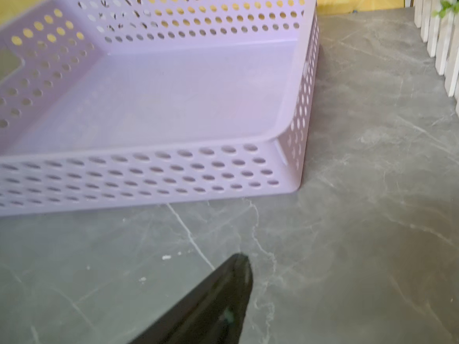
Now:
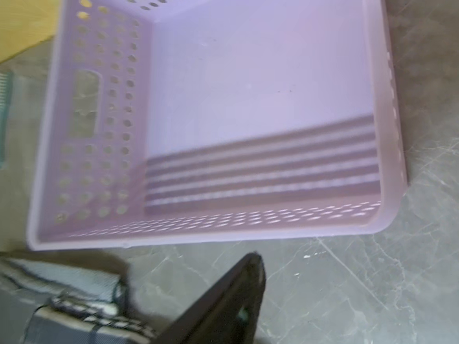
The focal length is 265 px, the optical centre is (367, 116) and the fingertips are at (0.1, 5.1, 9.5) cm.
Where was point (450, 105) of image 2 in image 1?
[348, 133]
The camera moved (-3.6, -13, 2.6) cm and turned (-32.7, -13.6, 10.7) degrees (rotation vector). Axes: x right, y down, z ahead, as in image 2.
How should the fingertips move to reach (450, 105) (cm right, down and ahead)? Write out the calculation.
Match in image 1: (348, 133)
Lens distortion: small
With the camera's turn undone = (348, 133) rotated by (32.7, 13.6, -10.7) degrees = (403, -34)
Parallax in y = -34 - 105 = -139 px
Pixels from centre = -34 - 116 = -150 px
Depth = (focal length * move down - pixels from centre * move ahead) / parallax = (265 * (-13) - (-150) * 2.6) / (-139) = (-3445 - (-390)) / (-139) = -3055 / (-139) = 22.0 cm
Right of the camera = (x - centre x) * depth / focal length = (450 - 367) * 22.0 / 265 = 6.9 cm
Down from the camera = (y - centre y) * depth / focal length = (105 - 116) * 22.0 / 265 = -0.9 cm
From the fingertips = (right, down, depth) - fingertips = (6.9, -0.9, 22.0) - (0.1, 5.1, 9.5) = (6.8, -6.0, 12.5) cm
Between the fingers? no
